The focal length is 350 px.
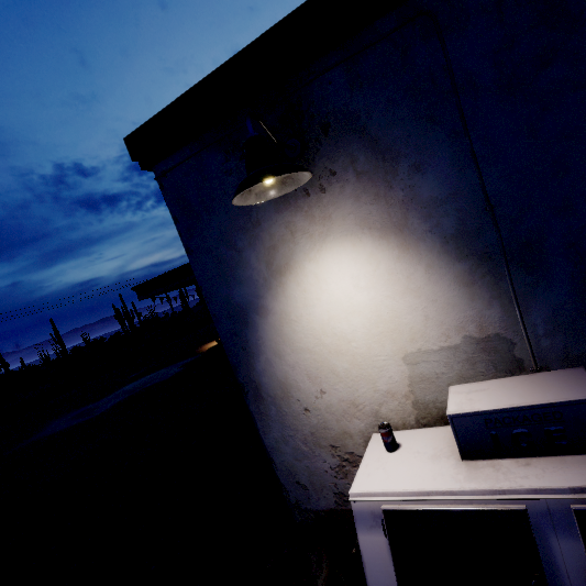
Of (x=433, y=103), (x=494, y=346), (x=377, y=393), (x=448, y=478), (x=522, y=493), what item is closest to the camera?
(x=522, y=493)

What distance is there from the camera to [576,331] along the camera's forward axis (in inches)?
73.8

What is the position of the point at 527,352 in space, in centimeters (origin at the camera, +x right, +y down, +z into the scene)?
(141, 36, 201)

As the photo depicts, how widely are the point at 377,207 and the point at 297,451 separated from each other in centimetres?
208

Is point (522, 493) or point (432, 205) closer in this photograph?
point (522, 493)

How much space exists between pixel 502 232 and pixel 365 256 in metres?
0.81

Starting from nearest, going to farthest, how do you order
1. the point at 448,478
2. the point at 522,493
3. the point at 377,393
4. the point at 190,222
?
the point at 522,493 < the point at 448,478 < the point at 377,393 < the point at 190,222

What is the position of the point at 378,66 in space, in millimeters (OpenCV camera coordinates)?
(501, -1302, 2043)

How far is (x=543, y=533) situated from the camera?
60.1 inches

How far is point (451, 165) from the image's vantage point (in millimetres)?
1981

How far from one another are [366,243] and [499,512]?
1.63 metres

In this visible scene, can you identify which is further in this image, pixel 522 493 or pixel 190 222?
pixel 190 222

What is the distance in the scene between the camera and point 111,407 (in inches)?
596

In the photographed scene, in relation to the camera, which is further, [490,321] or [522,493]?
[490,321]

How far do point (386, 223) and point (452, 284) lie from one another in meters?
0.56

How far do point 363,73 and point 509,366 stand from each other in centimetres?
197

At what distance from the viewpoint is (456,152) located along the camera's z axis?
1.96 meters

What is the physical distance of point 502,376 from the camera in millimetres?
2097

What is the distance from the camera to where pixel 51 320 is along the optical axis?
196 ft

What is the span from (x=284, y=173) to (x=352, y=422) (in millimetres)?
1889

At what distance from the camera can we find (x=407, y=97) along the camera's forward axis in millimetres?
2010

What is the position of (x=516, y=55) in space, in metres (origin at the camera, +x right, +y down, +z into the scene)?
(1.13, -1.20, 1.75)

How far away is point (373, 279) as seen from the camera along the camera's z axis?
7.64 ft
